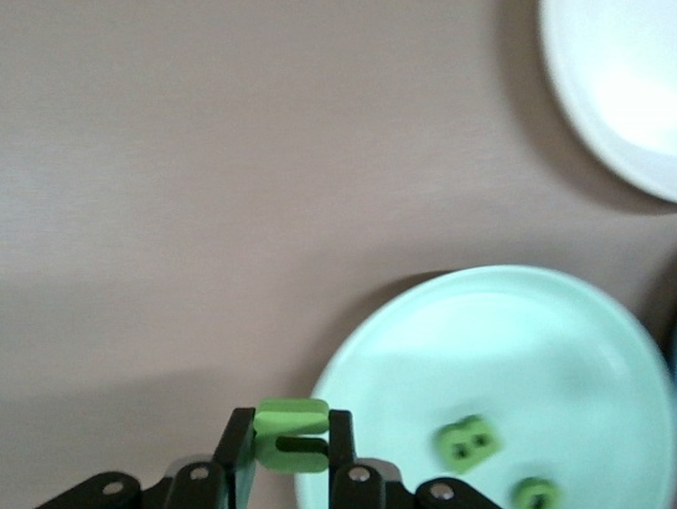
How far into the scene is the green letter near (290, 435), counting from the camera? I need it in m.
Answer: Somewhere near 0.15m.
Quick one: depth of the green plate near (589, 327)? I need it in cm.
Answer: Roughly 26cm from the viewpoint.
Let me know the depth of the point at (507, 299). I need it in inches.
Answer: That's 10in.
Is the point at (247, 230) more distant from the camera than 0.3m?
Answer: Nope
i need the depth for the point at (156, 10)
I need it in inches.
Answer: 9in from the camera.
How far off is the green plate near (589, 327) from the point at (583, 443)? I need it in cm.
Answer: 6cm or so.
